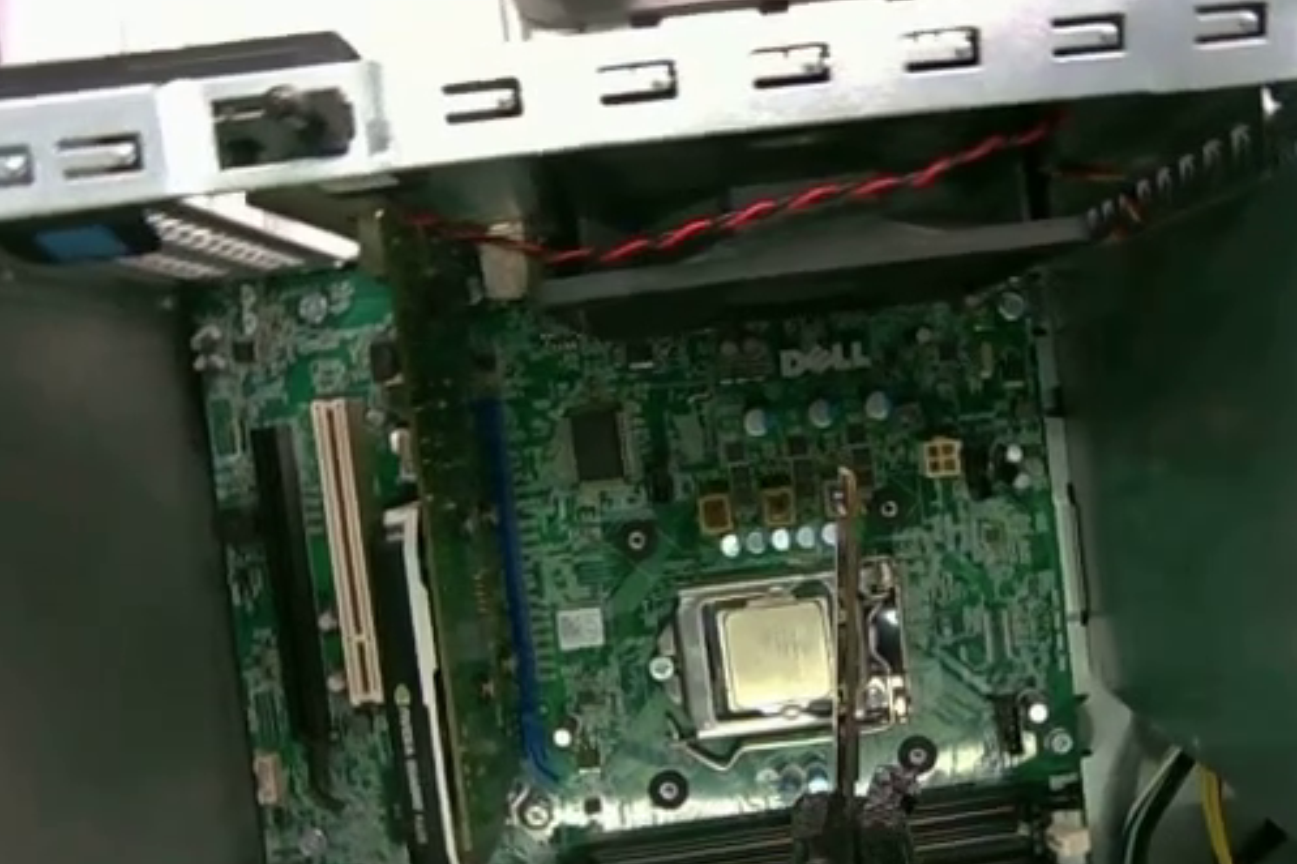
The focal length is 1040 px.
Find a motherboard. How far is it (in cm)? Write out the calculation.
Pixel: (531, 549)
Edge pixels: (235, 647), (1068, 562)
Span in the image = √((1068 - 235)² + (647 - 562)²) = 837 px
Physical span ≈ 24.7 cm
Distance = focal length × physical span / span in the image = 1040 × 24.7 / 837 = 30.7 cm
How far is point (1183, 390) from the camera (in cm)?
23.2
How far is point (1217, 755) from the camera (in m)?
0.236
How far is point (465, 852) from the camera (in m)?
0.238
